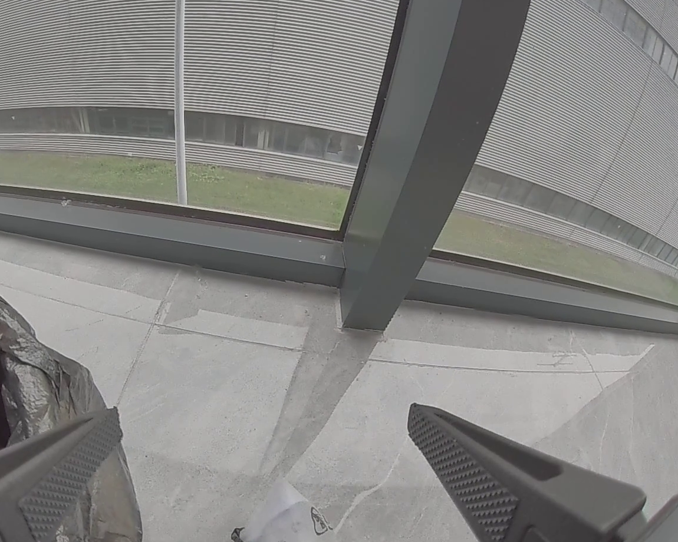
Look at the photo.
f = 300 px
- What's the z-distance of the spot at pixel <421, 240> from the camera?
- 35.0 cm
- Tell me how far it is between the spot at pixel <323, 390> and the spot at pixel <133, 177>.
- 45.2 cm
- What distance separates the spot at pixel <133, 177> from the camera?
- 42.4 cm
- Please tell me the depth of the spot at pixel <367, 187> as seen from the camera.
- 42.5 cm
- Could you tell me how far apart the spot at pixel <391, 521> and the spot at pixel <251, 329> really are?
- 28.3 cm
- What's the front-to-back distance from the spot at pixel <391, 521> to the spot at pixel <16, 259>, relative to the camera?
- 5.7 cm
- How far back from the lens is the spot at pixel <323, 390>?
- 36.4 cm
